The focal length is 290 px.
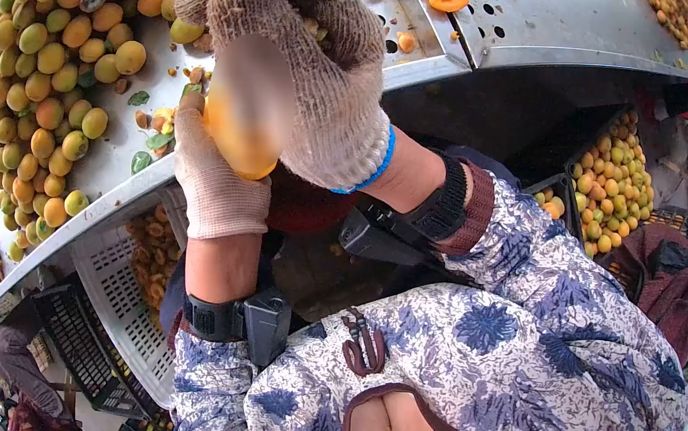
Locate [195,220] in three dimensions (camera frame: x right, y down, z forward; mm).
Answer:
(-106, 3, 184)

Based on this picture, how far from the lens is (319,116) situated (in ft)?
0.316

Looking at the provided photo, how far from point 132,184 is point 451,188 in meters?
0.332

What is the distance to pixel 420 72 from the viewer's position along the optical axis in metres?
0.264

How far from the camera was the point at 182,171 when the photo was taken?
0.182m

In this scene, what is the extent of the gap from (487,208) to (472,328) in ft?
0.297

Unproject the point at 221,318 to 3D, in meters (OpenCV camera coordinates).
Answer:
(-0.100, 0.085, 0.208)

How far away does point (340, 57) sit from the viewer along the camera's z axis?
0.328ft

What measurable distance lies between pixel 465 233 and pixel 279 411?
0.195 m

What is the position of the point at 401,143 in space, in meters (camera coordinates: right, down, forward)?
(0.033, -0.041, 0.159)

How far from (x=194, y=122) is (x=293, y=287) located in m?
0.656

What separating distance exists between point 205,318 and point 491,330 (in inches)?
8.83

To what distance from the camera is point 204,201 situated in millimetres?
182

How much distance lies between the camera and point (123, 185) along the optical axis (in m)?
0.267

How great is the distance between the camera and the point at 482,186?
0.182 meters

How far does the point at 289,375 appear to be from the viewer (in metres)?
0.204

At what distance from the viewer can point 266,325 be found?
20.2cm
